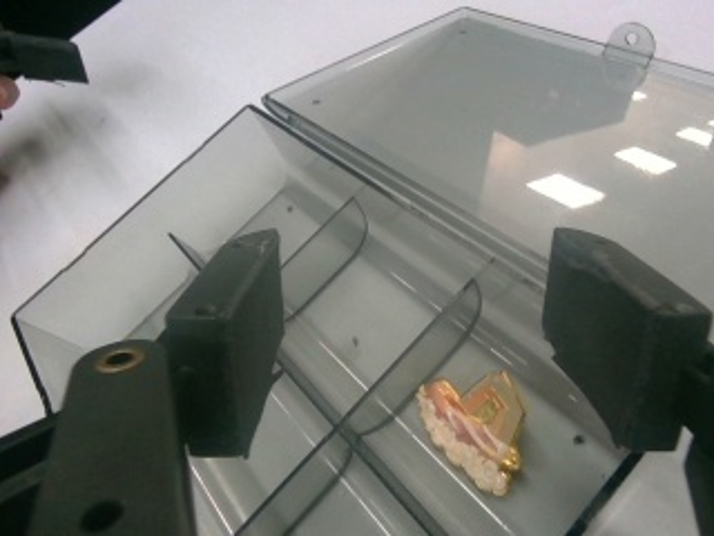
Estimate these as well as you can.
Point to a divided box, then give the depth in mm.
Answer:
[110, 278], 196 millimeters
For this image, determine the depth of pixel [233, 39].
Answer:
Roughly 326 millimeters
Between pixel [148, 260] and pixel [411, 324], which is nearer the lens?
Answer:
Pixel [411, 324]
